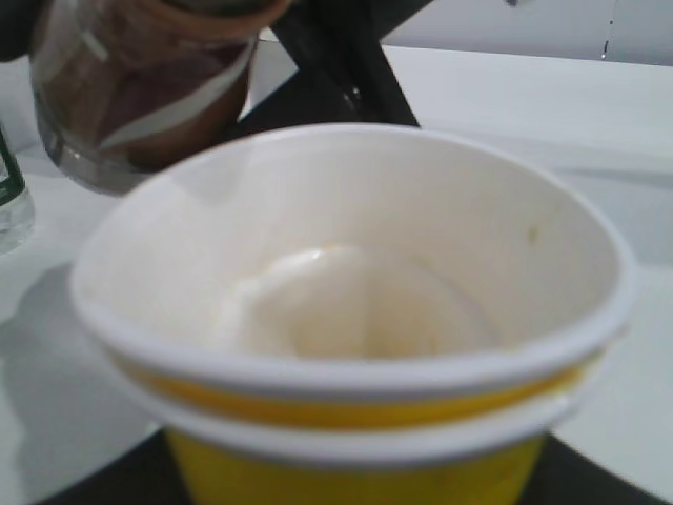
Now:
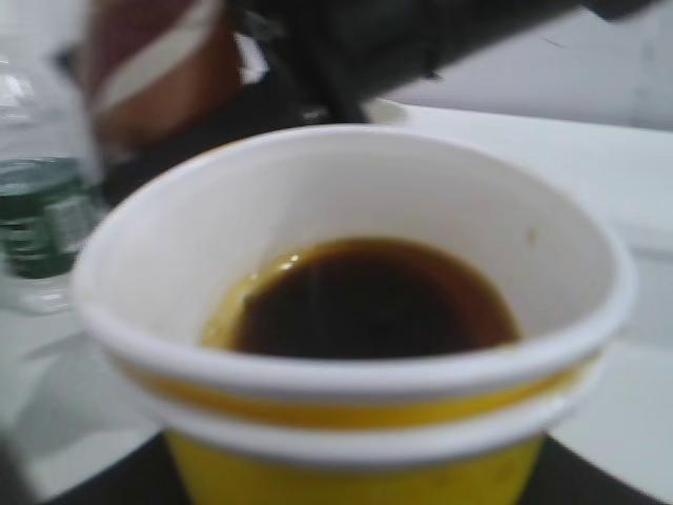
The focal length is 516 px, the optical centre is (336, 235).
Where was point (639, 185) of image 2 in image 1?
[602, 106]
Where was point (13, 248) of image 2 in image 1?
out of view
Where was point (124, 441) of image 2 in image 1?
[21, 414]
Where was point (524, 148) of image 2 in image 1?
[480, 75]
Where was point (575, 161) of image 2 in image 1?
[534, 85]
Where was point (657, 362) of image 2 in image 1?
[642, 279]
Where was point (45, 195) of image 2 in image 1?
out of view
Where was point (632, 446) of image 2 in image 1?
[627, 371]
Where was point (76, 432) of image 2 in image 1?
out of view
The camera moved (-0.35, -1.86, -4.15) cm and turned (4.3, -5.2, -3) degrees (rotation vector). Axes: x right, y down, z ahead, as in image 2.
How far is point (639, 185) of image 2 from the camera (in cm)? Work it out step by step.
Match in image 1: (602, 106)
Lens distortion: small
Corrected for the turn = (602, 106) rotated by (-4.3, 5.2, 3) degrees = (665, 157)
Parallax in y = 157 - 185 = -28 px
Pixels from centre = 157 - 235 = -78 px
Depth = (focal length * move down - pixels from centre * move ahead) / parallax = (516 * (-1.86) - (-78) * (-4.15)) / (-28) = (-959.76 - 323.7) / (-28) = -1283.46 / (-28) = 45.8 cm
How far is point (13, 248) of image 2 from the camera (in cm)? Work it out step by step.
Match in image 1: out of view, so can't triangulate
Depth ≈ 29.4 cm
